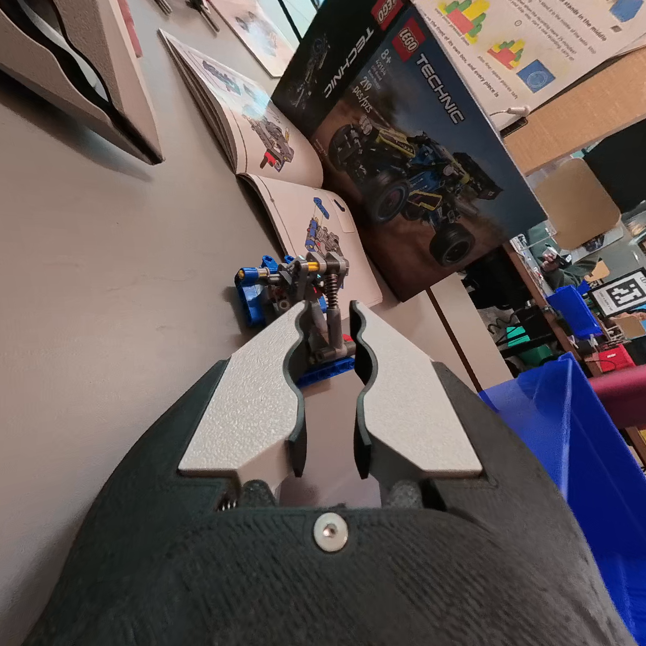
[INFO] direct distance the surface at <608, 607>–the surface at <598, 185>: 1.686 m.
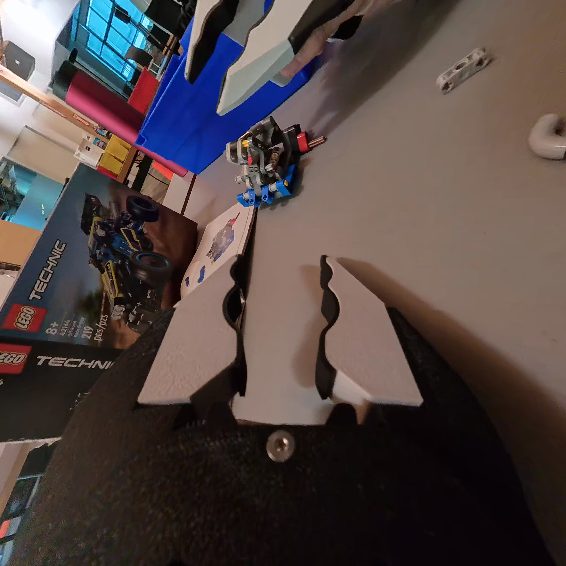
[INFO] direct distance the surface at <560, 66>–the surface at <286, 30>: 0.139 m.
